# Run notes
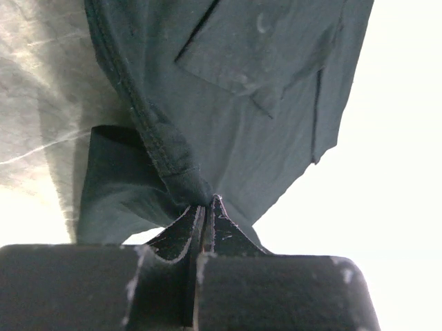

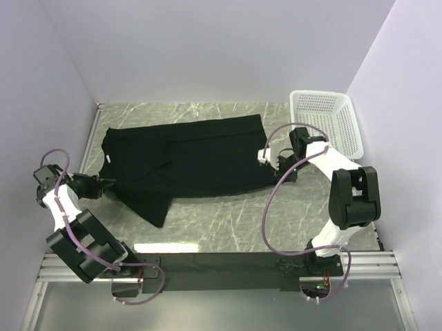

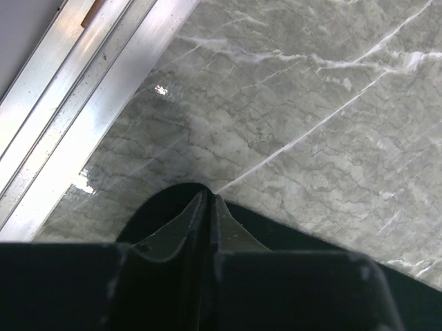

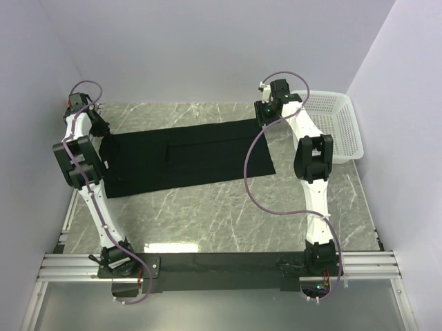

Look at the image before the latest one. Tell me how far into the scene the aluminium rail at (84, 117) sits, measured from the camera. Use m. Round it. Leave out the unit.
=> 0.14
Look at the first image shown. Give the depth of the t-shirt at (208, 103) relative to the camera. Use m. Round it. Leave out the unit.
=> 0.26
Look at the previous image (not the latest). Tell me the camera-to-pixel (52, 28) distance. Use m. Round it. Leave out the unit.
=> 0.13
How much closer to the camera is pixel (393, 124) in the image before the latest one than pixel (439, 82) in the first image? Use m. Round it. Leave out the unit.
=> 0.30
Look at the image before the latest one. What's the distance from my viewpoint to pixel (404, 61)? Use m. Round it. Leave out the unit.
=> 0.18
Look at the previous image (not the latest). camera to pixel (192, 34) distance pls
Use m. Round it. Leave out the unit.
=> 0.14
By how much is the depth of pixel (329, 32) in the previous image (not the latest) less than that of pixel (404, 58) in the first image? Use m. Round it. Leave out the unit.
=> 0.37
